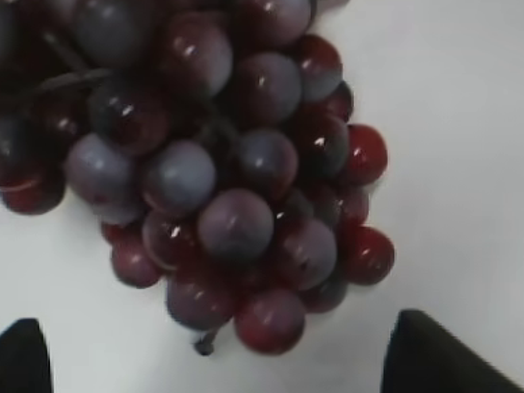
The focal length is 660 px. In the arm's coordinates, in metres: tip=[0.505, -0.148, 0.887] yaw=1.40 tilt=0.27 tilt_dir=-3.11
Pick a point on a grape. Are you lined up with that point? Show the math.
Grape: at (184, 137)
Spot straight below the gripper: (224, 322)
Gap right in the picture ≈ -0.009 m
Gap up in the picture ≈ 0.042 m
Picture right, in the arm's axes = (cos(yaw), sin(yaw)) = (cos(1.40), sin(1.40)) = (0.170, 0.985)
Picture up, in the arm's axes = (-sin(yaw), cos(yaw)) = (-0.985, 0.170)
Move = gap right · picture right + gap up · picture up = -0.009 · (0.170, 0.985) + 0.042 · (-0.985, 0.170) = (-0.043, -0.002) m
New position = tip + move = (0.505, -0.148) + (-0.043, -0.002) = (0.462, -0.150) m
Distance to move = √((-0.043)² + (-0.002)²) = 0.043 m
Lined up (within 0.02 m)? 0.043 ≥ 0.02, so no
